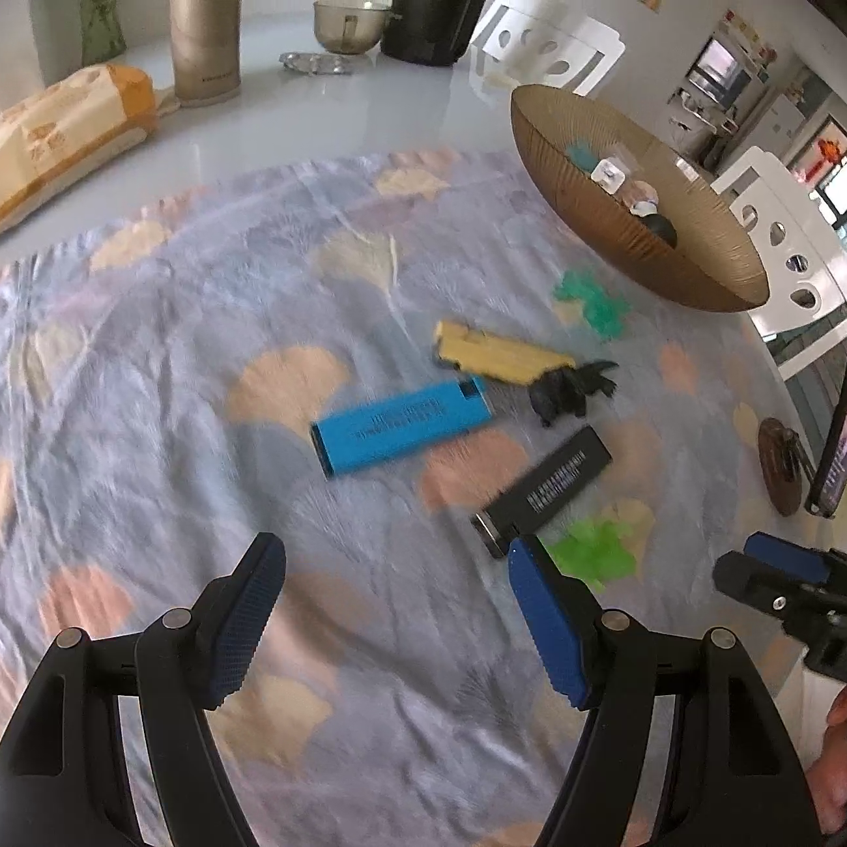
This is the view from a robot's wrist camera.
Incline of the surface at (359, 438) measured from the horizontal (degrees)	1
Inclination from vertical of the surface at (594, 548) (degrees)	89
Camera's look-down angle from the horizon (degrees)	64
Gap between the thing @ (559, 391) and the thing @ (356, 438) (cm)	1.8
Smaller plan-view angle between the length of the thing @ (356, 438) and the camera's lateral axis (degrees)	24
